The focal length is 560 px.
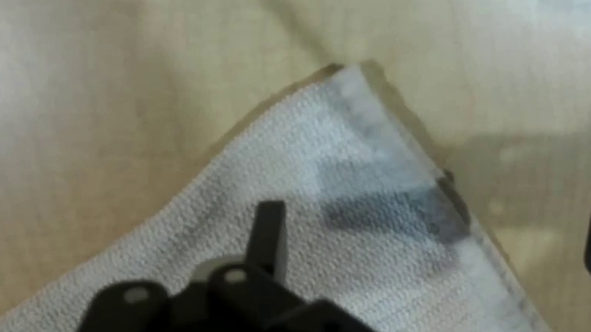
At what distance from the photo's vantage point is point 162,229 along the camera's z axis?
0.195 meters

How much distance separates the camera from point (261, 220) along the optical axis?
14.4 centimetres

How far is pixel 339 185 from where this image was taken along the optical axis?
195mm

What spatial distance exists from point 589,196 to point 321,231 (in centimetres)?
10.5

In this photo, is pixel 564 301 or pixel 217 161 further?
pixel 564 301

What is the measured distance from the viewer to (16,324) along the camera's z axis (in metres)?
0.203

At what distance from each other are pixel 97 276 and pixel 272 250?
9.6 cm

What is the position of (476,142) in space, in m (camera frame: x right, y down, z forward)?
(0.066, -0.009, 0.201)

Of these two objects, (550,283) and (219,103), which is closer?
(219,103)

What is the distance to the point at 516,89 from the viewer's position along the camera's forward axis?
7.76 inches

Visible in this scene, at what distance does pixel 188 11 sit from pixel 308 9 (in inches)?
1.53

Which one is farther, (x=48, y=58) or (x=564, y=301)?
(x=564, y=301)

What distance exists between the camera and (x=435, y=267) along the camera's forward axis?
20.4 centimetres

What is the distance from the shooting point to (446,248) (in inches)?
7.99

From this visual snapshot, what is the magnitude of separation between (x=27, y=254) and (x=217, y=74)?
9.2 cm

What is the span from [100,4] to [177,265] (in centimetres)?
9.0

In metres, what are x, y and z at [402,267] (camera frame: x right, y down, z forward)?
(0.039, 0.037, 0.203)

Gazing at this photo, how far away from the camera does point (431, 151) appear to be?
0.661 feet

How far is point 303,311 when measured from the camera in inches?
3.79

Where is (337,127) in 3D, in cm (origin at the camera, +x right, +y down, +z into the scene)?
(1.4, -1.3, 18.9)

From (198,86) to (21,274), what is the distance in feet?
0.300
